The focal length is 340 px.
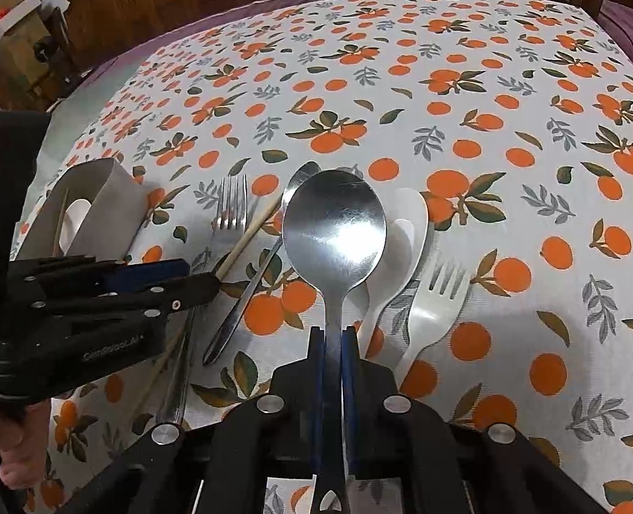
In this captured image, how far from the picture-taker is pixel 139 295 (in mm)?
138

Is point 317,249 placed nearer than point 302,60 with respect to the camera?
Yes

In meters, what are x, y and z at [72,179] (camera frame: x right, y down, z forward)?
(-0.261, -0.081, 0.284)

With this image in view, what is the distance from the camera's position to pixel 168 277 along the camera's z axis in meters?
0.203

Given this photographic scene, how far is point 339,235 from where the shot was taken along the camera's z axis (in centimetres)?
13.8

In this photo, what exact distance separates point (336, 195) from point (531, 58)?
0.300m

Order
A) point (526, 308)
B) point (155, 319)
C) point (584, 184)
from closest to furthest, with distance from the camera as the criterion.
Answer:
point (155, 319) → point (526, 308) → point (584, 184)

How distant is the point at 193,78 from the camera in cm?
41.1

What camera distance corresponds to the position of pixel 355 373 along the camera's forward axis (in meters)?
0.093

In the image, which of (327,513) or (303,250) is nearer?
(327,513)

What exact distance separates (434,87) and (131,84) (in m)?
0.563

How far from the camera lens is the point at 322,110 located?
10.88 inches

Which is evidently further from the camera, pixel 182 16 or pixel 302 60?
pixel 182 16

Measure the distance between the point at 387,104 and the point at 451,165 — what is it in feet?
0.291

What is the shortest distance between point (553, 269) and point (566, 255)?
0.014m

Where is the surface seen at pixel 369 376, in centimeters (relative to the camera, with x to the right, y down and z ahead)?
(1.5, 3.5, 9.4)

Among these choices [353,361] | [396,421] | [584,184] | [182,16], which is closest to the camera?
[396,421]

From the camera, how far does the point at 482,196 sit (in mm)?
189

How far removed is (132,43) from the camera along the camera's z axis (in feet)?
4.087

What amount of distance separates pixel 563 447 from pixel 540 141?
0.667 ft

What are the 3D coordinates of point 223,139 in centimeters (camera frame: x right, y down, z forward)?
(-8.8, -11.0, 29.6)

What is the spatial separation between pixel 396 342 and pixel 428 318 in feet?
0.066

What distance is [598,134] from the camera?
185 millimetres
